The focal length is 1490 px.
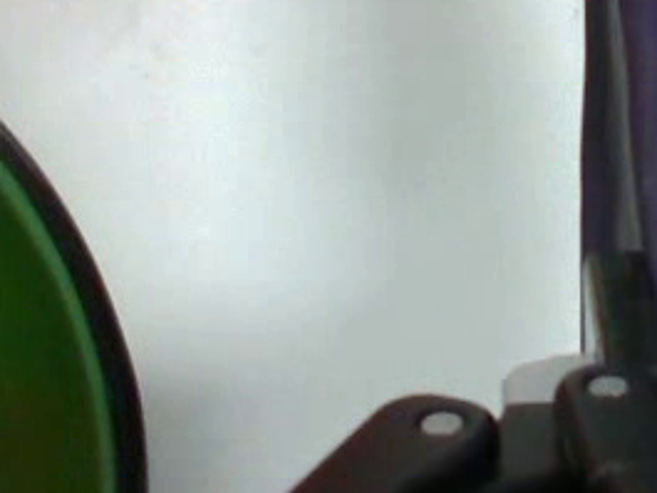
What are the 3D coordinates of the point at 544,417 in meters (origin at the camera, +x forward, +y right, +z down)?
(0.154, 0.022, 0.018)

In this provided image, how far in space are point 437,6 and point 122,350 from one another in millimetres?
101

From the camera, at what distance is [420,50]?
0.314 metres

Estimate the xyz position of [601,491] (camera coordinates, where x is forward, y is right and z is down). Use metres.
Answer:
(0.125, 0.023, 0.021)

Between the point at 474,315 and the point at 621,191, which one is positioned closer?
the point at 621,191

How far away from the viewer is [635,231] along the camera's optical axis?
189 mm

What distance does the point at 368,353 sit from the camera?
304 millimetres

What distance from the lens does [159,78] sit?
1.021 ft

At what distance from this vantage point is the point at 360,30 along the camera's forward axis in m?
0.314

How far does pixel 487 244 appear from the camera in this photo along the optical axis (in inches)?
12.13

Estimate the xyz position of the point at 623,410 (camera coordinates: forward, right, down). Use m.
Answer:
(0.139, 0.027, 0.015)

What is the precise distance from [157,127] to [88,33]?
0.024 metres

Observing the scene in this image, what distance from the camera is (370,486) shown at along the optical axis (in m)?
0.136

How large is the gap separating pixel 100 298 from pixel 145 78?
5.9 cm

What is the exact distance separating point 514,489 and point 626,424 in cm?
1.4

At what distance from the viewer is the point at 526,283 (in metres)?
0.307

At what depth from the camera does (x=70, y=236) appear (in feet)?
0.893

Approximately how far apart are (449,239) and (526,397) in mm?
146

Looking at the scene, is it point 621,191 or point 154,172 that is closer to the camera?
point 621,191

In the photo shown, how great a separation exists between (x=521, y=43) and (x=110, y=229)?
0.093 m
